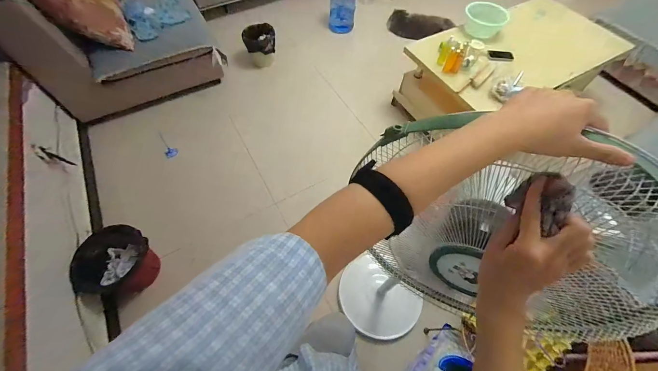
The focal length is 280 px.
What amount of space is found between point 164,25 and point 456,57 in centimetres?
195.9

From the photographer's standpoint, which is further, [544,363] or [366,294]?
[366,294]

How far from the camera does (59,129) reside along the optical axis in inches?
60.96

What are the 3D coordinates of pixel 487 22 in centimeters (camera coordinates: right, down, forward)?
(107.6, -109.8, 188.0)

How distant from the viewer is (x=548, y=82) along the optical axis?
6.996ft

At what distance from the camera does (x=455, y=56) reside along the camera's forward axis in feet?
5.26

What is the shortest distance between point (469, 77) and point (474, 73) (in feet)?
0.15

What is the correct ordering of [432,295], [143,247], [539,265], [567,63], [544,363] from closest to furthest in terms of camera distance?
[539,265]
[432,295]
[544,363]
[143,247]
[567,63]

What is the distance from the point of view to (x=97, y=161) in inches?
64.41

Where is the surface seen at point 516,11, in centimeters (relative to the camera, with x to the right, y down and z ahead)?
(140.6, -130.1, 208.4)

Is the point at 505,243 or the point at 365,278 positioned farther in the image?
the point at 365,278

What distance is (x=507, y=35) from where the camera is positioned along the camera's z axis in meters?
2.16

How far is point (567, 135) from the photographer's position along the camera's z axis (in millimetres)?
274

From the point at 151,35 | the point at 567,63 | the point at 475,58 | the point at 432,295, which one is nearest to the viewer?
the point at 432,295

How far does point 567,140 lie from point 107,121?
2362 millimetres

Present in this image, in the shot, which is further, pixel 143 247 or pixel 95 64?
pixel 95 64

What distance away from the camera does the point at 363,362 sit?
4.561 feet

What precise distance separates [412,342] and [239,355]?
1.46 m

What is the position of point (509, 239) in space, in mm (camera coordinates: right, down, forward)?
(208, 63, 320)

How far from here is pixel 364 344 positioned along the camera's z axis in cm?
141.0

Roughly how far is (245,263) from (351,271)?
1310mm

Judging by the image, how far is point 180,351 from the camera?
204mm

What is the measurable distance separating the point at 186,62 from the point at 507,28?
240.2 centimetres
